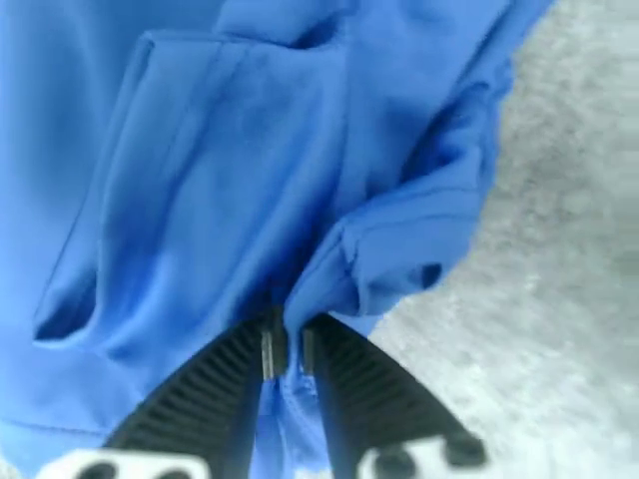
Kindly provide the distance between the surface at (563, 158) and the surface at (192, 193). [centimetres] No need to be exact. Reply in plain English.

Estimated: 11 centimeters.

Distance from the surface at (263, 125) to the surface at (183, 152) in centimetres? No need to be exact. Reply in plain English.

That's roughly 2 centimeters.

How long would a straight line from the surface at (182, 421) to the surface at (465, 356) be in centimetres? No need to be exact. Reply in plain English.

About 11 centimeters.

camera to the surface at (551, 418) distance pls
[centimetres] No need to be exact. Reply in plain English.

Looks like 17 centimeters.

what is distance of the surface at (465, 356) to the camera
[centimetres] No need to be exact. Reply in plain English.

16 centimeters or so.

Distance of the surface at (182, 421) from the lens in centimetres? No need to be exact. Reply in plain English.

I'd estimate 9 centimeters.

